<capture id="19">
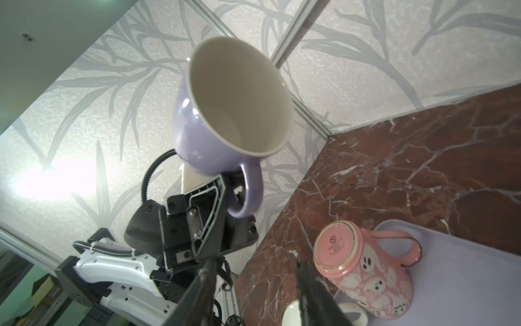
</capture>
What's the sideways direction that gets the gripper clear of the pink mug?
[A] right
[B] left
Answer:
[B]
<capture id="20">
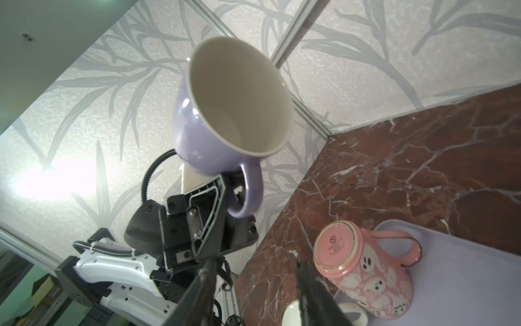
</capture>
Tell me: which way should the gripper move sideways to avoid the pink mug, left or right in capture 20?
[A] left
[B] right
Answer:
[A]
